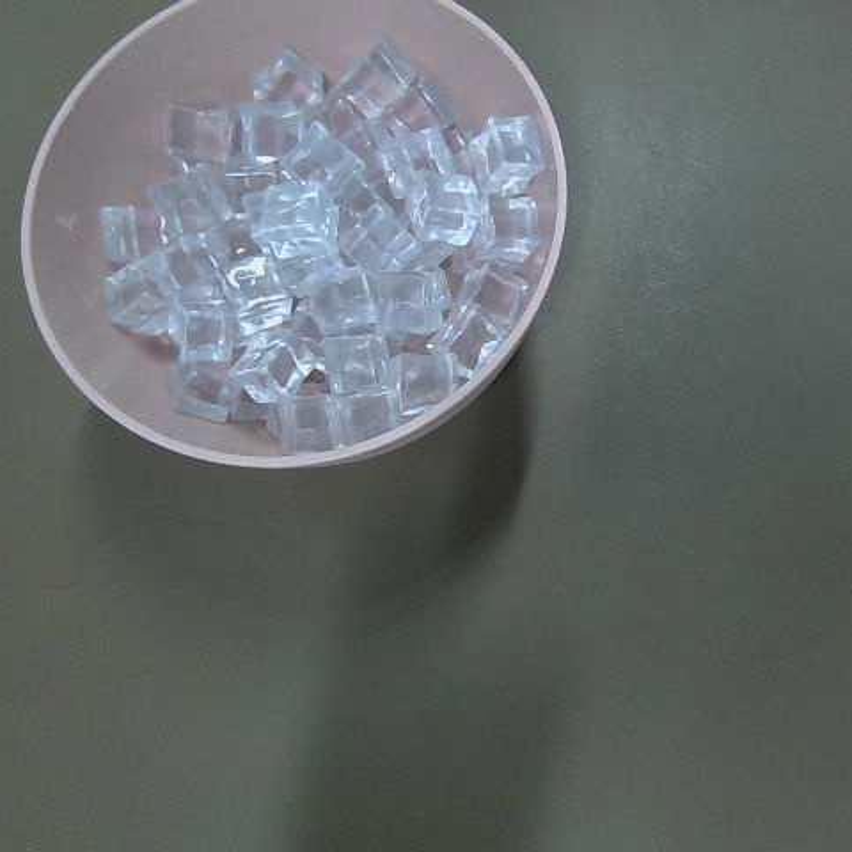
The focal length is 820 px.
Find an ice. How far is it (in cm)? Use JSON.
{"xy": [378, 78], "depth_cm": 35.0}
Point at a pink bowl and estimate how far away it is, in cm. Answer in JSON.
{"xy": [197, 52], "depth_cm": 33.7}
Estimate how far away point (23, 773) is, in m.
0.346
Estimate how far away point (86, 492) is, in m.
0.375
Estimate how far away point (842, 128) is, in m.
0.404
